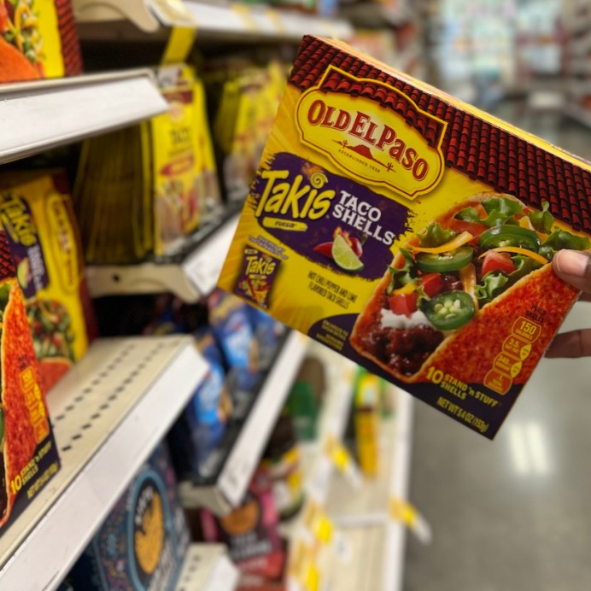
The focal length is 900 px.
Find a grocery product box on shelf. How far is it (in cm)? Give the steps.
Location: (415, 231)
Edge pixels: (272, 133), (558, 326)
Span in the image = √((558 − 272)² + (326 − 133)²) = 345 px
Actual span ≈ 20.5 cm
Depth = focal length × actual span ÷ span in the image = 900 × 20.5 ÷ 345 = 53.5 cm
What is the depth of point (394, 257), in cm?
54.0
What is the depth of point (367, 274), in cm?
54.5
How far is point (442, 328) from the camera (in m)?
0.545
